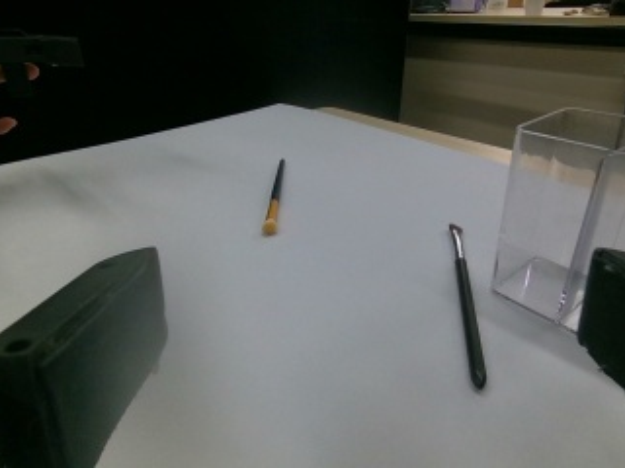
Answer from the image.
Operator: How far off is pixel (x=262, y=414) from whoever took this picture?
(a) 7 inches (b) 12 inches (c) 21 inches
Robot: (a) 7 inches
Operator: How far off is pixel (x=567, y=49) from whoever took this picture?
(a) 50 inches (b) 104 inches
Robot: (a) 50 inches
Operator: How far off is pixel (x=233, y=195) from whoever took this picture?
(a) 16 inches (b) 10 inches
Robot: (a) 16 inches
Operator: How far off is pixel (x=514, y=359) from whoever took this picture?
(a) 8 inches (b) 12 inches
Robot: (a) 8 inches
